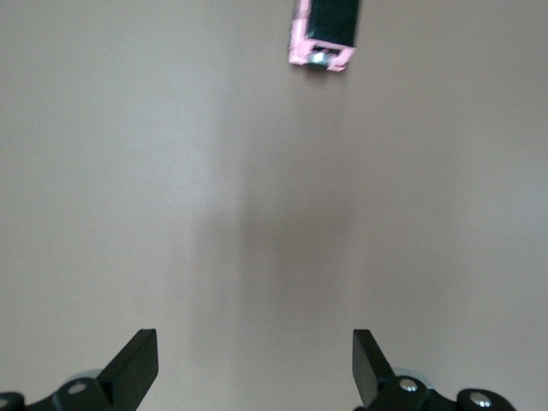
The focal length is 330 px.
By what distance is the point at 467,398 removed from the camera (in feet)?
0.312

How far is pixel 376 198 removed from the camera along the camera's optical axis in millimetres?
331

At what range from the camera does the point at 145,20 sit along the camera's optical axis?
0.940 ft

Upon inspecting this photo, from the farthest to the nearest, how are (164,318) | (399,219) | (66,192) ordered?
1. (399,219)
2. (164,318)
3. (66,192)

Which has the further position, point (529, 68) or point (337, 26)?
point (529, 68)

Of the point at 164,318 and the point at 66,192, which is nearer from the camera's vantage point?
the point at 66,192

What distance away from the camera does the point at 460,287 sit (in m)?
0.354

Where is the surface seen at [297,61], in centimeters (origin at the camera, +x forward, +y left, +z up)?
(30.0, -1.9, 13.5)

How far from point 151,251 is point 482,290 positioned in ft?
1.137

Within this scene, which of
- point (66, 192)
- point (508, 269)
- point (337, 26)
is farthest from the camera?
point (508, 269)

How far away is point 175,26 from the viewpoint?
11.43 inches

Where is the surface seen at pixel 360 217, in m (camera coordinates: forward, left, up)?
(0.331, -0.083, -0.008)

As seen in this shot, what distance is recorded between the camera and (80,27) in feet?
0.919

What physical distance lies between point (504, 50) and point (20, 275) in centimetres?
51.1

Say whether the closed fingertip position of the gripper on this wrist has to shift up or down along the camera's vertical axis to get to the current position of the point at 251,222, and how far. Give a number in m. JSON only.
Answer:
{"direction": "up", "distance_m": 0.050}

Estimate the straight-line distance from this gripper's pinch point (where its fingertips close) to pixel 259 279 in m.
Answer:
0.159

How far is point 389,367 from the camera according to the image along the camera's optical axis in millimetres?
116

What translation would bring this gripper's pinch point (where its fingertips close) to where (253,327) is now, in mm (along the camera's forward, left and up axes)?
(162, 12, -54)

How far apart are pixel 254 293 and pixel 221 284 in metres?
0.033

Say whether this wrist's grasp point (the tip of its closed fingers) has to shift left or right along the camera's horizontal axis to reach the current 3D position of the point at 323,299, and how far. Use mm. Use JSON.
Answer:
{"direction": "right", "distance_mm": 57}

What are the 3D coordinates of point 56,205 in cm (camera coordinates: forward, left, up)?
(29.1, 19.4, 0.4)

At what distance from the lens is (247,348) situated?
12.90 inches

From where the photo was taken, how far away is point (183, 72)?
11.62 inches

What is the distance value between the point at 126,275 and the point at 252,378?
160 mm

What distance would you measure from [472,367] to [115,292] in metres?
0.384

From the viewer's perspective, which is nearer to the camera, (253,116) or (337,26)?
(337,26)

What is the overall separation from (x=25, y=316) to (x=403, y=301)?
0.363 meters
